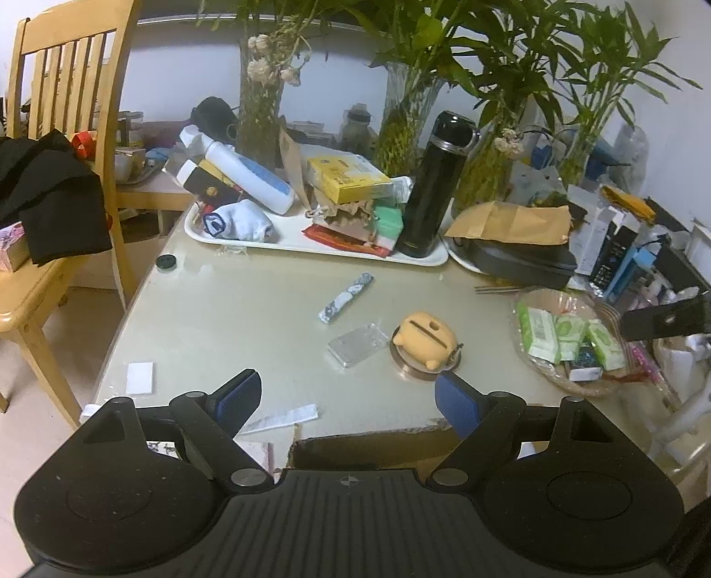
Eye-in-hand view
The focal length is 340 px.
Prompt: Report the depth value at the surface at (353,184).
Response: about 47.1 centimetres

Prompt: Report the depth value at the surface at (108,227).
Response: about 51.4 centimetres

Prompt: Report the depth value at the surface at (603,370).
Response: about 40.3 centimetres

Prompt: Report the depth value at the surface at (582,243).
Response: about 60.9 centimetres

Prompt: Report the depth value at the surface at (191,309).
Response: about 36.3 centimetres

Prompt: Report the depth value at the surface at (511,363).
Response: about 41.3 centimetres

